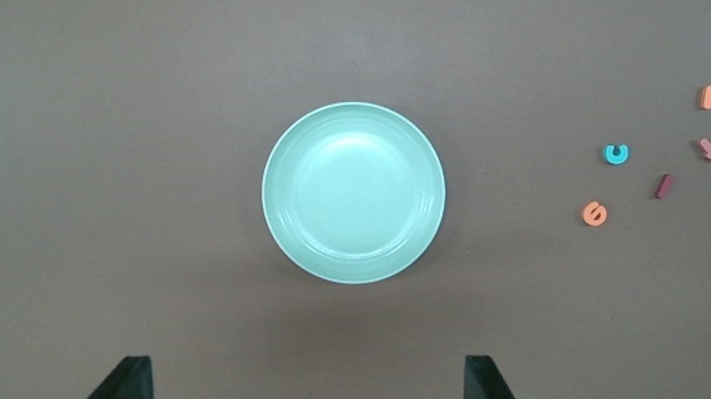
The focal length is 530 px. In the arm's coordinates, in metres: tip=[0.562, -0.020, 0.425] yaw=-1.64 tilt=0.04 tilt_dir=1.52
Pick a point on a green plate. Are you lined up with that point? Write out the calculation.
Green plate: at (353, 194)
Spot straight below the gripper: (350, 190)
Error right in the picture ≈ 0.003 m
Error up in the picture ≈ -0.005 m
Picture right, in the arm's axes = (cos(yaw), sin(yaw)) = (cos(-1.64), sin(-1.64)) = (-0.069, -0.998)
Picture up, in the arm's axes = (-sin(yaw), cos(yaw)) = (0.998, -0.069)
Move = error right · picture right + error up · picture up = 0.003 · (-0.069, -0.998) + (-0.005) · (0.998, -0.069) = (-0.005, -0.003) m
New position = tip + move = (0.562, -0.020) + (-0.005, -0.003) = (0.557, -0.023) m
Distance to move = √((-0.005)² + (-0.003)²) = 0.006 m
Lined up (within 0.02 m)? 0.006 < 0.02, so yes
